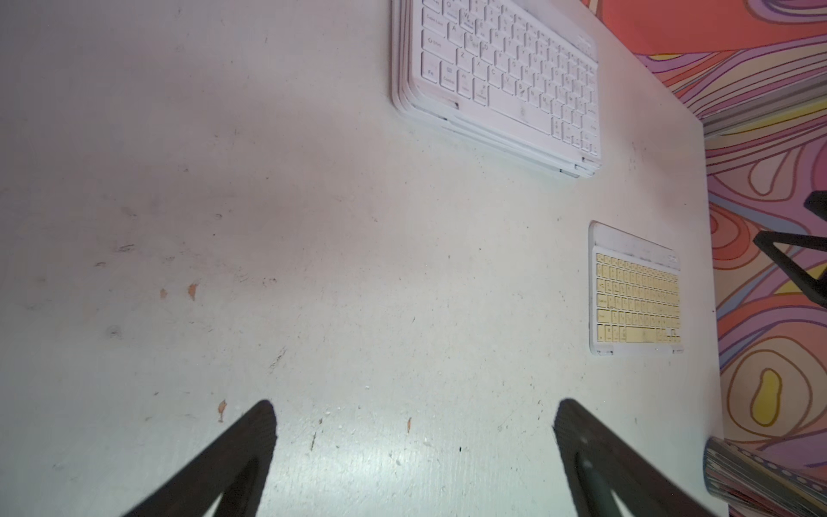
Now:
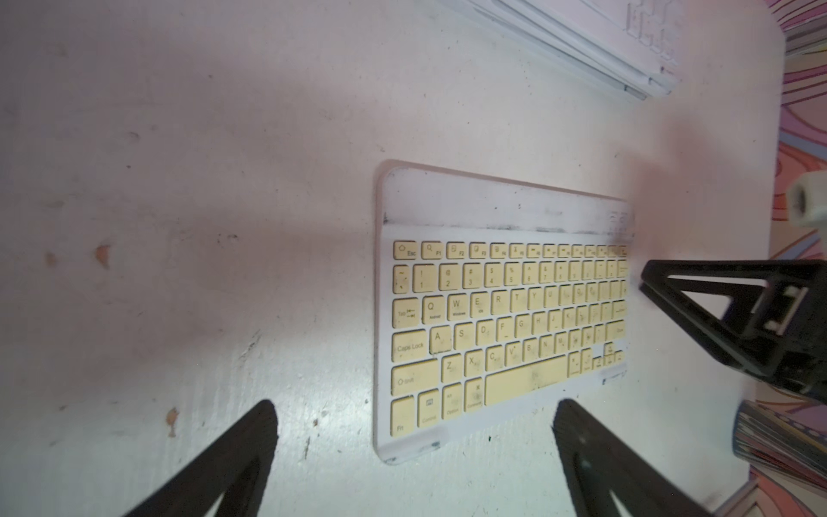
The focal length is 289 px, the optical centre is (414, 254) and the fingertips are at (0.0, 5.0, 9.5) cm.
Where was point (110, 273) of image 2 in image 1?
[195, 302]
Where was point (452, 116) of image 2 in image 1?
[426, 196]
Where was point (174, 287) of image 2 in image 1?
[233, 313]
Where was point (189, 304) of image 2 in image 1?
[241, 325]
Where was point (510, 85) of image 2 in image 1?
[469, 173]
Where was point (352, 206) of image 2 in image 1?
[353, 259]
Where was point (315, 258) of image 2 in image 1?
[326, 295]
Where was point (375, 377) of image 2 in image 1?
[366, 387]
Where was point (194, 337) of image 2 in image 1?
[241, 349]
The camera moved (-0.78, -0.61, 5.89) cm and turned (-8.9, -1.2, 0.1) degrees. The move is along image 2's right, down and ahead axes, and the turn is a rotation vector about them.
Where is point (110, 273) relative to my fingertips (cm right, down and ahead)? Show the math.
Match in image 1: (195, 302)
Lens distortion: small
Corrected for the turn = (195, 302) rotated by (8.9, 1.2, -0.1) degrees = (207, 257)
Parallax in x = 207 - 110 = 97 px
Pixels from centre = 207 - 414 = -207 px
Depth = (focal length × move right - pixels from centre × move ahead) / parallax = (289 × (-0.78) - (-207) × 5.89) / 97 = (-225.42 - (-1219.23)) / 97 = 993.81 / 97 = 10.2 cm
Right of the camera = (x - centre x) × depth / focal length = (110 - 414) × 10.2 / 289 = -10.7 cm
Down from the camera = (y - centre y) × depth / focal length = (273 - 254) × 10.2 / 289 = 0.7 cm
From the fingertips = (right, down, depth) - fingertips = (-10.7, 0.7, 10.2) - (0.0, 5.0, 9.5) = (-10.7, -4.3, 0.7) cm
Between the fingers? no
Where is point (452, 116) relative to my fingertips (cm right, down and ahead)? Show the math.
Match in image 1: (426, 196)
Lens distortion: small, but non-square pixels can throw off triangulation
Estimated depth ≈ 16.7 cm
Right of the camera ≈ 2.2 cm
Down from the camera ≈ -7.4 cm
From the fingertips = (right, down, depth) - fingertips = (2.2, -7.4, 16.7) - (0.0, 5.0, 9.5) = (2.2, -12.4, 7.2) cm
Between the fingers? no
